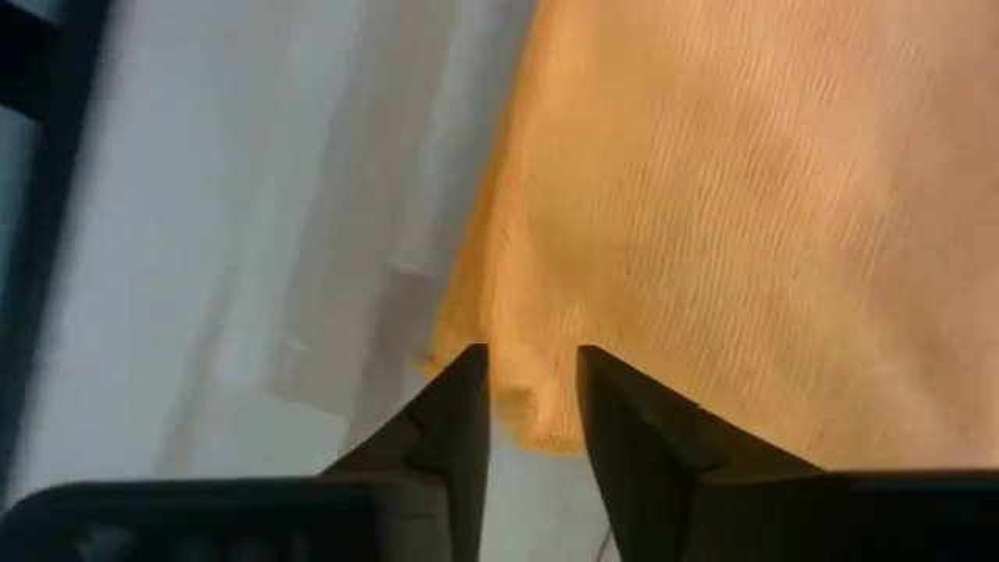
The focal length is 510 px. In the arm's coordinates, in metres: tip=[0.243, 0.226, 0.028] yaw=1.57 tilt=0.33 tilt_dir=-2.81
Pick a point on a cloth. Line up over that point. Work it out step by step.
Cloth: pixel (734, 227)
Where the gripper would land: (547, 338)
Error right in the picture ≈ 0.051 m
Error up in the picture ≈ 0.031 m
Picture right, in the arm's axes = (cos(yaw), sin(yaw)) = (cos(1.57), sin(1.57)) = (0.001, 1.000)
Picture up, in the arm's axes = (-sin(yaw), cos(yaw)) = (-1.000, 0.001)
Move = error right × picture right + error up × picture up = 0.051 × (0.001, 1.000) + 0.031 × (-1.000, 0.001) = (-0.031, 0.051) m
Goal = tip + move = (0.243, 0.226) + (-0.031, 0.051) = (0.212, 0.277) m
Distance to move = √((-0.031)² + 0.051²) = 0.060 m
Lined up to begin with (within 0.02 m)? 0.060 ≥ 0.02, so no
